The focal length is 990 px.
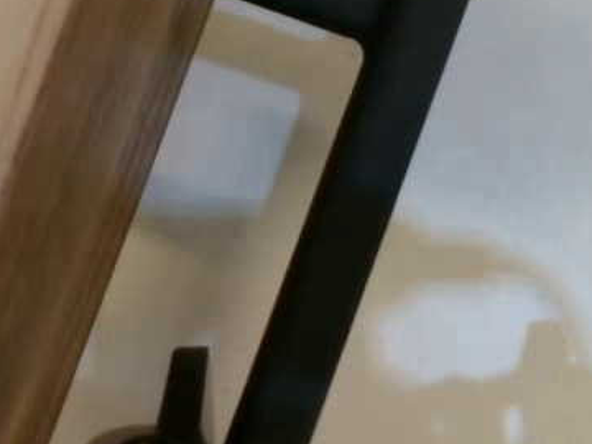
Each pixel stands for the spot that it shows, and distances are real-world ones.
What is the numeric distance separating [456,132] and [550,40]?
34mm

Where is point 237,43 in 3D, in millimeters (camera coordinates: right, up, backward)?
(-15, 47, -262)

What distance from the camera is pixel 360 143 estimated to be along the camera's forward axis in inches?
6.68

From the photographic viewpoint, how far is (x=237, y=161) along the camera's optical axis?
260mm

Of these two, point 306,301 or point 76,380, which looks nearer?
point 306,301

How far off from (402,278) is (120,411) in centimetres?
8.0

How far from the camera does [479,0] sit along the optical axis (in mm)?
261

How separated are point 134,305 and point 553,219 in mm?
110

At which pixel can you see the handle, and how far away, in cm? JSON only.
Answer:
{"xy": [379, 168], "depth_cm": 17.0}

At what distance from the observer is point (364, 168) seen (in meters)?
0.169

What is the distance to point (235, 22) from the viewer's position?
262mm

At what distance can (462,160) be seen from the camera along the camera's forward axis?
0.259 m

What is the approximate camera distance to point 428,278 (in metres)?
0.257

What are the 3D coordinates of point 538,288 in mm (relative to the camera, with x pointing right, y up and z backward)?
(61, -17, -256)

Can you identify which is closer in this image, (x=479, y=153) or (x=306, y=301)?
(x=306, y=301)

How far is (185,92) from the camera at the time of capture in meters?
0.262
